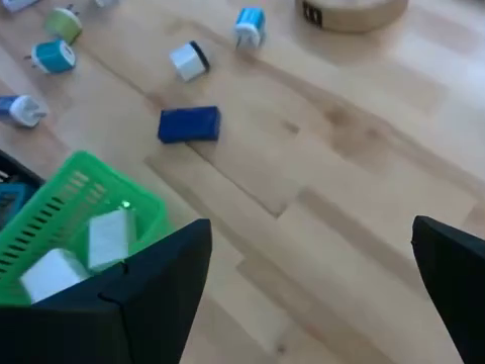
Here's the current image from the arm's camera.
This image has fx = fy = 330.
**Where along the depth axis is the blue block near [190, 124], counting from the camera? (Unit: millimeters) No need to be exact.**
339

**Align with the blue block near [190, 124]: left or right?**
left

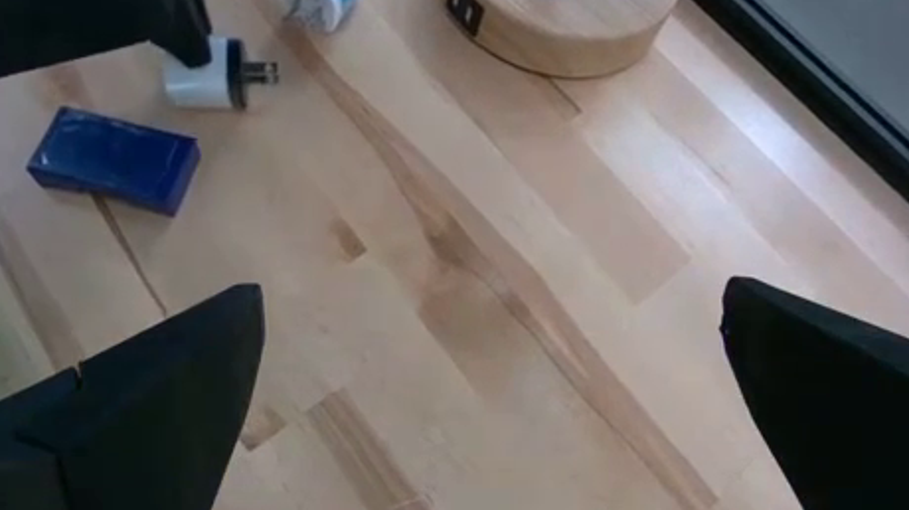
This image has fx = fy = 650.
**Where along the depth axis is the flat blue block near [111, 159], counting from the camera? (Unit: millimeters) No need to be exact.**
279

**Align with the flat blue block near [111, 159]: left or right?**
left

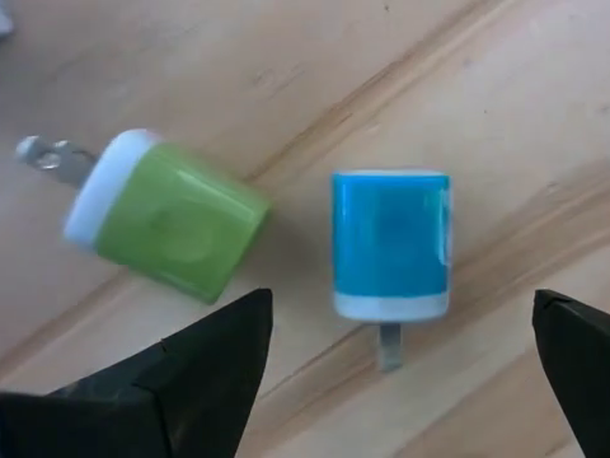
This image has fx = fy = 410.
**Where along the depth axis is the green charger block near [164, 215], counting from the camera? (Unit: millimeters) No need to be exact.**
86

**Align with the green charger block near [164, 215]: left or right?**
left

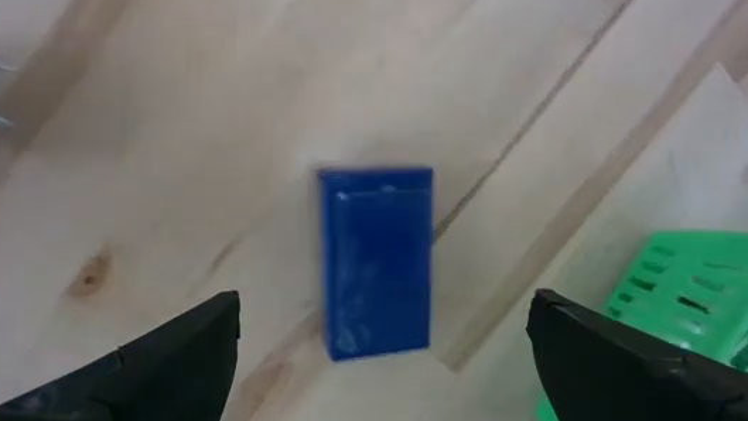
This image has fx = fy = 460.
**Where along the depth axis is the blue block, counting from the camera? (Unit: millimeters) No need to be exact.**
141

